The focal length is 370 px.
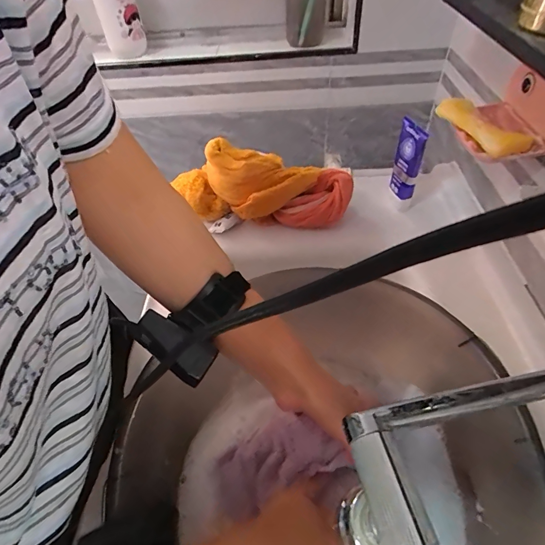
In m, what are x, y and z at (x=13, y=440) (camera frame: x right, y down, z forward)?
(-0.133, 0.086, 0.188)

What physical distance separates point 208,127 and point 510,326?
66.3 cm

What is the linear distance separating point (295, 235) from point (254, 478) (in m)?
0.363

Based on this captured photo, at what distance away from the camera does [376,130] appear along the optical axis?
2.818 ft

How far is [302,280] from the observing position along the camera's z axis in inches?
17.56

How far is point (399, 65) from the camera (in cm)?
75.5

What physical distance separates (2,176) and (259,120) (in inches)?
27.83

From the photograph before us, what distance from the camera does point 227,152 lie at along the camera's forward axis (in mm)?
530

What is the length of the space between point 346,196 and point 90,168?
15.36 inches

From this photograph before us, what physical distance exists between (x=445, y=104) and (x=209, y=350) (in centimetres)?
44.0

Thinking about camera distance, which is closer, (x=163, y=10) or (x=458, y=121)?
(x=458, y=121)

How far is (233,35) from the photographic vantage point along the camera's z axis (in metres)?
0.754

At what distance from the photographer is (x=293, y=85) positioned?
77.0 centimetres

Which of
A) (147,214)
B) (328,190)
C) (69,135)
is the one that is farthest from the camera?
(328,190)

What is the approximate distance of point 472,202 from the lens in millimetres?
620

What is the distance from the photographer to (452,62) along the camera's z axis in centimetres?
72.5

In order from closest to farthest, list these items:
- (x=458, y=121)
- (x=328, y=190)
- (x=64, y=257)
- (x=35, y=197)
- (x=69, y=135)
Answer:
(x=35, y=197)
(x=64, y=257)
(x=69, y=135)
(x=458, y=121)
(x=328, y=190)

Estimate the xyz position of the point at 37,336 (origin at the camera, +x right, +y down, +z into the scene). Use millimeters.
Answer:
(-128, 35, 199)

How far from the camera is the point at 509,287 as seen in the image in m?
0.472

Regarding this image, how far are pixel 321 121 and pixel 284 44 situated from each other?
0.548 ft

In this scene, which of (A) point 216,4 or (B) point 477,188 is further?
(A) point 216,4

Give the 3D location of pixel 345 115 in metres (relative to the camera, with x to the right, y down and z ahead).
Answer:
(0.169, -0.365, 0.852)

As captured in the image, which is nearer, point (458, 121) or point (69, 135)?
point (69, 135)
